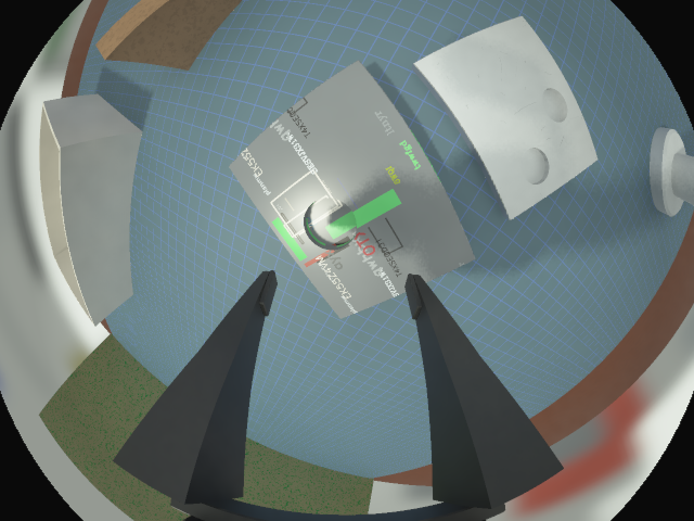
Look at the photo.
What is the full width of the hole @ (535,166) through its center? roughly 2.3 cm
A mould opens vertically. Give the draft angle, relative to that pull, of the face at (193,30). roughly 0 degrees
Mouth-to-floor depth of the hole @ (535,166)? roughly 0.4 cm
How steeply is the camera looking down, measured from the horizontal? roughly 61 degrees
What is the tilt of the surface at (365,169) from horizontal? roughly 0 degrees
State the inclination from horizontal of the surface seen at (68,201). roughly 90 degrees
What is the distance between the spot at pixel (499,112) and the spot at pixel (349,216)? roughly 11.0 cm
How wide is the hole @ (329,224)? roughly 3.2 cm
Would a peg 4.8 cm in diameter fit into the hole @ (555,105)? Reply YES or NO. NO
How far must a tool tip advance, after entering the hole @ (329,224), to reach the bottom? roughly 0.7 cm
